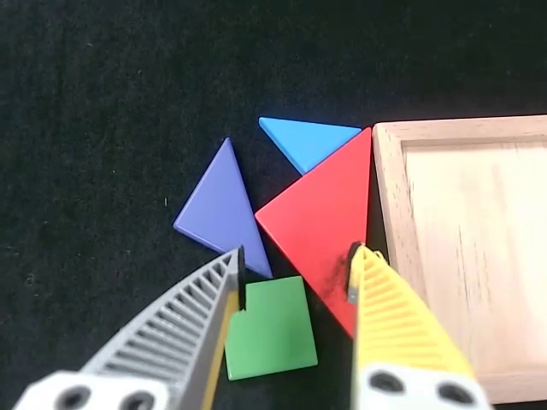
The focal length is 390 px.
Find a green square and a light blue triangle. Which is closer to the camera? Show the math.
Green square: pixel (269, 329), depth ~ 15.3 cm
Light blue triangle: pixel (306, 140), depth ~ 17.6 cm
Depths: 15.3 < 17.6
Closer to the camera: green square
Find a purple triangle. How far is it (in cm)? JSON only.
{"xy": [220, 209], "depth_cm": 16.6}
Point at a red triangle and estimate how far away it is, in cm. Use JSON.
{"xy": [320, 218], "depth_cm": 16.6}
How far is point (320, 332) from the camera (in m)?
0.162
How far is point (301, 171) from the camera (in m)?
0.176
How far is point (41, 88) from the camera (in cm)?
19.1
